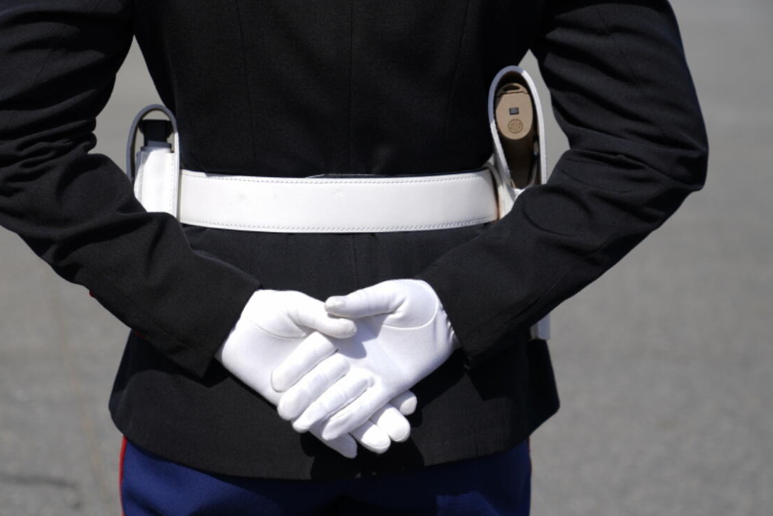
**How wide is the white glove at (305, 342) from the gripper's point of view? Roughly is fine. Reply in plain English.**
My estimate is 0.1 m.

